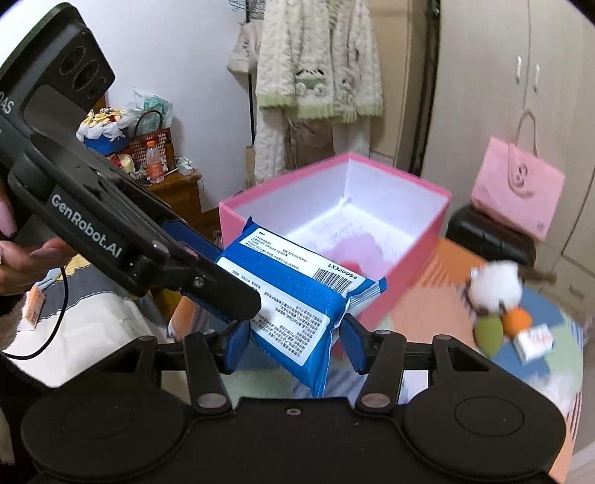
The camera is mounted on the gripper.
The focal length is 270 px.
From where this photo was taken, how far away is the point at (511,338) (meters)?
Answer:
approximately 0.285 meters
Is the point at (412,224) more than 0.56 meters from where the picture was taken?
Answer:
no
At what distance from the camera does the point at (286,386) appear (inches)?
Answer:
approximately 10.3 inches
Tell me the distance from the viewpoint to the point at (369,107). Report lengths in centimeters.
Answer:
approximately 98.2 centimeters
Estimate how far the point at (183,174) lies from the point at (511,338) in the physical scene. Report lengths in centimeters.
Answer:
approximately 116.7 centimeters
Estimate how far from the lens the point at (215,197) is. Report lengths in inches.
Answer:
approximately 62.7 inches
